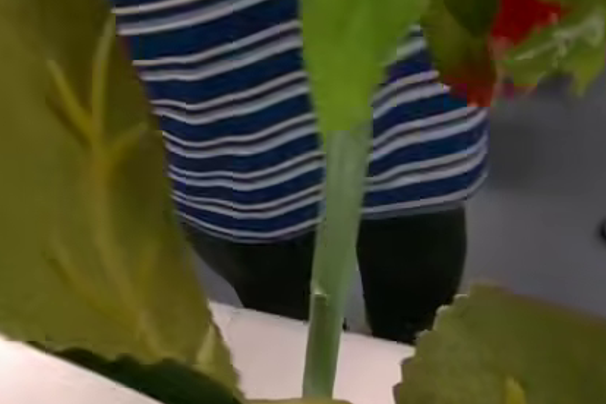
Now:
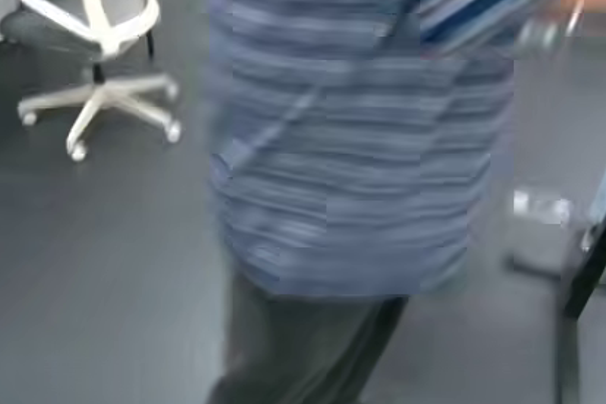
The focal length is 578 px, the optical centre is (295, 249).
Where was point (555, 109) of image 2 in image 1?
out of view
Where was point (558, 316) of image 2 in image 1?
out of view
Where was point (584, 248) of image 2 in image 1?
out of view
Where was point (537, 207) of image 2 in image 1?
out of view
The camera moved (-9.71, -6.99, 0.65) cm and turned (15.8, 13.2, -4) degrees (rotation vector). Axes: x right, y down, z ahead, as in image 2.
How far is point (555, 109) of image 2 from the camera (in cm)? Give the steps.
In image 1: out of view, so can't triangulate
Depth ≈ 300.7 cm
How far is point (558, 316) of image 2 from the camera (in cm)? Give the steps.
In image 1: out of view, so can't triangulate
Depth ≈ 181.2 cm
